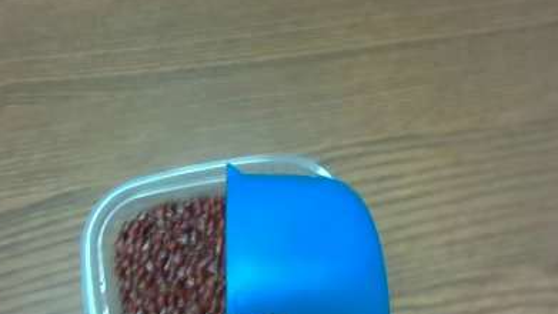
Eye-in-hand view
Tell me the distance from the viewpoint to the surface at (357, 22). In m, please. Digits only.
0.417
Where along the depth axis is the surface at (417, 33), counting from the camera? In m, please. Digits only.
0.417
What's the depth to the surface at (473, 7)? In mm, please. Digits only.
433
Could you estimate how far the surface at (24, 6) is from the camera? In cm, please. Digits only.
39.5
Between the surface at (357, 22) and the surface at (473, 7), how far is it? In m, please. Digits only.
0.107
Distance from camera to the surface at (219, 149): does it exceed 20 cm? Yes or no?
yes
